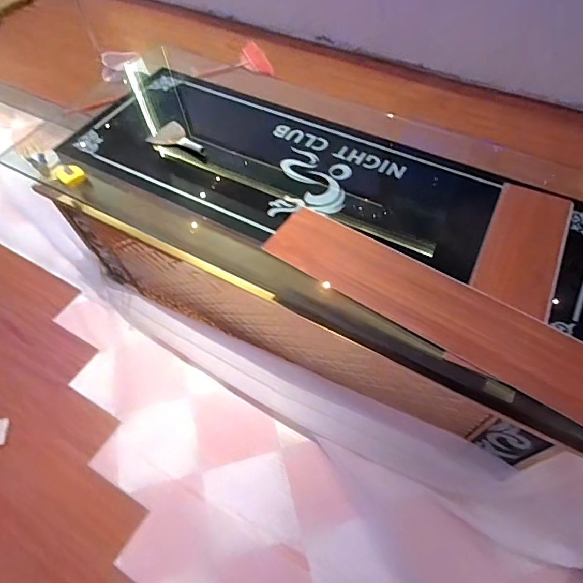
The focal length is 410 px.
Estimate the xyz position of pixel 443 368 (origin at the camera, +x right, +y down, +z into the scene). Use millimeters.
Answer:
(347, 177, 908)

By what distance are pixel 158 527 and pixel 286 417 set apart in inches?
21.23

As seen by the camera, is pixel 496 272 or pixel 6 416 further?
pixel 6 416

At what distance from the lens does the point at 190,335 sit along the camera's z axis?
156.6 centimetres

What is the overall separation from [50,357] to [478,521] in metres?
1.68

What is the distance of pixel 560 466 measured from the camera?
3.649 feet

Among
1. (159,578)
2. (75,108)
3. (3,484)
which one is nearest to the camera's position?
(159,578)

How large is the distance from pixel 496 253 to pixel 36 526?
5.483ft

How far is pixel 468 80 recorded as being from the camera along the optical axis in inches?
81.19

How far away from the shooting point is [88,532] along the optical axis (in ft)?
4.37

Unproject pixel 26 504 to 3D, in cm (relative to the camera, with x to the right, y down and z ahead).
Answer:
(-89.5, 72.5, 140.5)

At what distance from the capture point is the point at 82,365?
1.69 m

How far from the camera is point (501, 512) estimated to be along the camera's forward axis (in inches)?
45.86

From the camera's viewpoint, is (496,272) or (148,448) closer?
(496,272)

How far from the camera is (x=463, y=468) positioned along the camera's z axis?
3.869 ft

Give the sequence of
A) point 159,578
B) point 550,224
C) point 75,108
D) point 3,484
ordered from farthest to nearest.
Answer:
point 75,108
point 3,484
point 159,578
point 550,224

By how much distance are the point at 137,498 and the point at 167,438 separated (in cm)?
21.6

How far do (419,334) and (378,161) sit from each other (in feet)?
1.89

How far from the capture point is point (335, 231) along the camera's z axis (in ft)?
3.54

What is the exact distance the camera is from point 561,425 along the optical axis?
79.0 centimetres

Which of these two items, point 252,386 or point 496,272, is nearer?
point 496,272

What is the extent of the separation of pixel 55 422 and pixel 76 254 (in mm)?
763

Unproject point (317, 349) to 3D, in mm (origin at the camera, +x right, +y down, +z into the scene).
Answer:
(88, 190, 1300)
